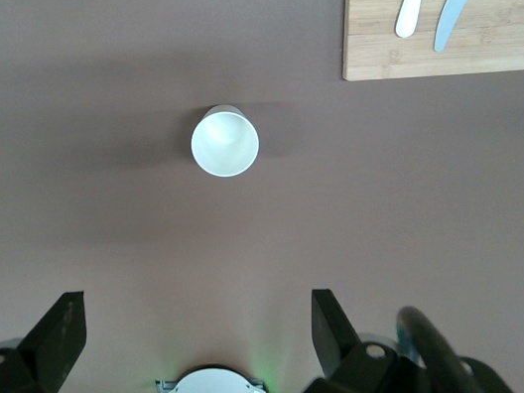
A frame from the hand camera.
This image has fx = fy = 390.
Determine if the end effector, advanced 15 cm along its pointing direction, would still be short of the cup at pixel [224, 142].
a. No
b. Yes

b

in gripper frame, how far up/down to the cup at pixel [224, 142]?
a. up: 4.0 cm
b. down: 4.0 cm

a

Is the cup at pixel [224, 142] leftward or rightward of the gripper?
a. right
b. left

a

